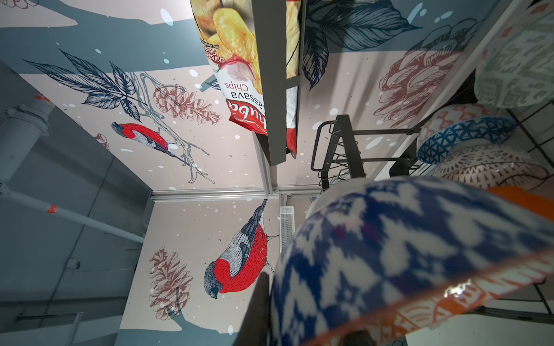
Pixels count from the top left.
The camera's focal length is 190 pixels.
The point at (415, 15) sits 346 mm from the camera.
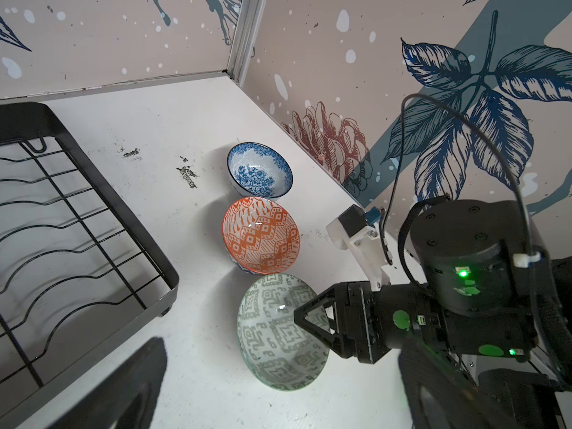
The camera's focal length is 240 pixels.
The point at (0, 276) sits 227 mm from the camera.
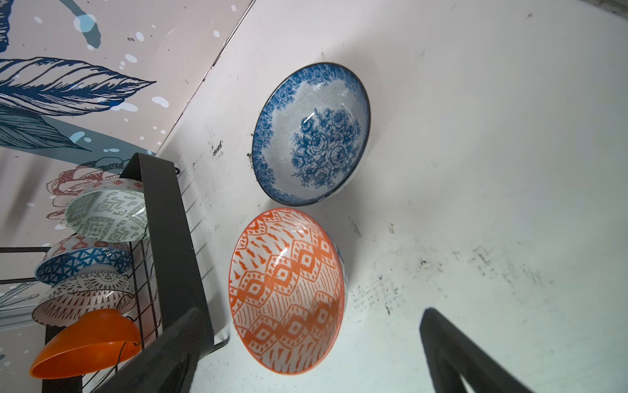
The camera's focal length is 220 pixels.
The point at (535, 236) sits 145 mm from the camera.
